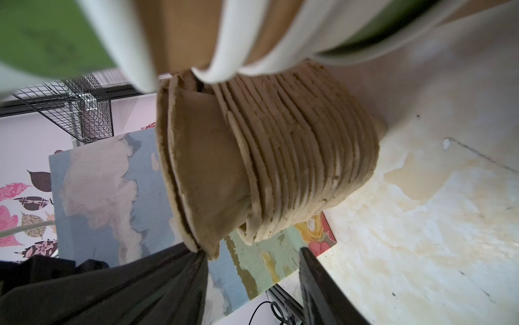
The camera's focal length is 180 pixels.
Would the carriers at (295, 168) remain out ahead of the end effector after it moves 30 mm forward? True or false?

False

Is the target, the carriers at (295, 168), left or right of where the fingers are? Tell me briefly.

Going by the photo, right.

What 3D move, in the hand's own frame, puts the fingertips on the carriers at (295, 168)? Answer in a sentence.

The gripper should go 20 mm right, 42 mm up and 16 mm forward.

